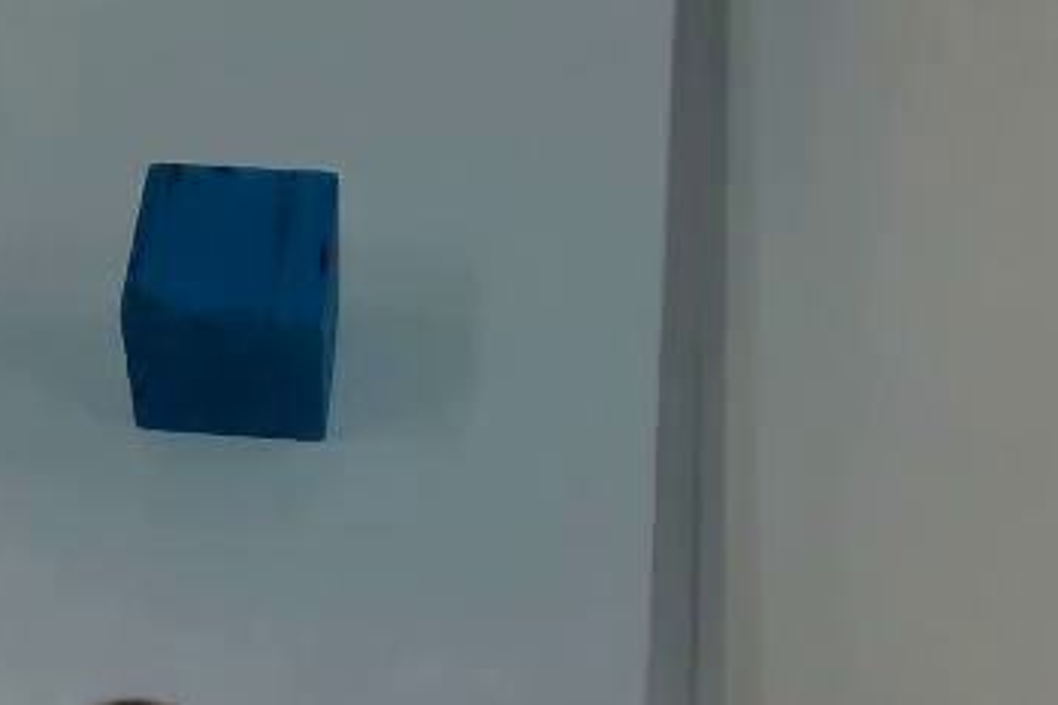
Q1. I'd like to know the width of the blue cube located at [234, 301].
Options: 0.05 m | 0.07 m | 0.16 m | 0.11 m
A1. 0.05 m

Q2. Give the depth of the worktop located at [999, 161] relative to the camera.
Options: 0.53 m | 1.07 m
A2. 0.53 m

